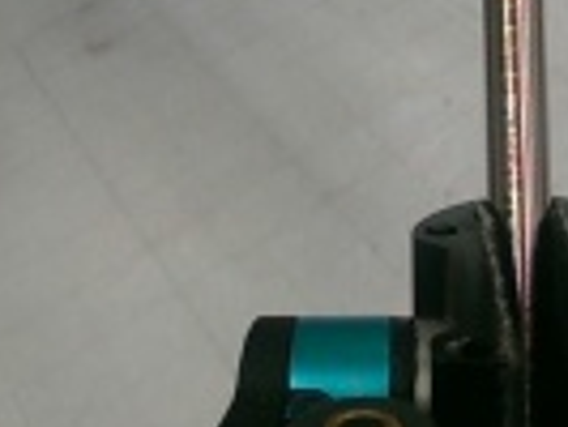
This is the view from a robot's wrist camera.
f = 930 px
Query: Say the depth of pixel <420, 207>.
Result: Around 0.248 metres.
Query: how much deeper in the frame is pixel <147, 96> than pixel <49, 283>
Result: Around 0.044 metres.
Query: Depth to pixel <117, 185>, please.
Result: Around 0.286 metres.
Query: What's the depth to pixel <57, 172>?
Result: Around 0.297 metres.
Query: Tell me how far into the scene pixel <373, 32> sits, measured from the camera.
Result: Around 0.302 metres.
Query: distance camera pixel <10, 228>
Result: Around 0.287 metres.
